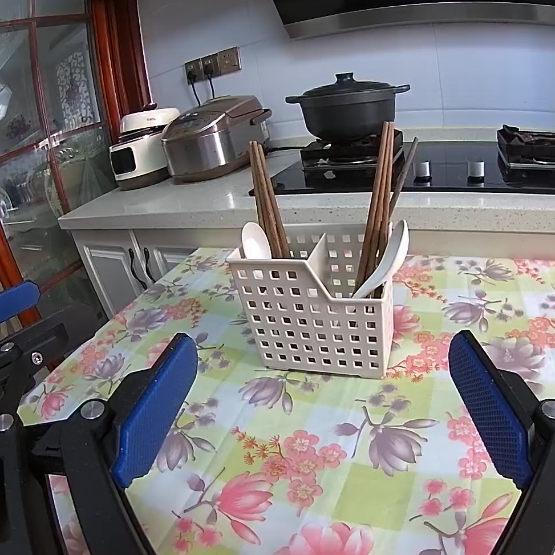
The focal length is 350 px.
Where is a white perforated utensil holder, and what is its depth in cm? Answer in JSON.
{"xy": [303, 317], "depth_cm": 33.6}
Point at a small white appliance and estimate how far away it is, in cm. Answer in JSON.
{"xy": [138, 157], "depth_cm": 99.9}
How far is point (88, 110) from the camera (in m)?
1.186
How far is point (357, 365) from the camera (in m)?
0.351
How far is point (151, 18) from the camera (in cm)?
113.6
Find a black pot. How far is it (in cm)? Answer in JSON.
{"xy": [348, 109], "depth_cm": 72.2}
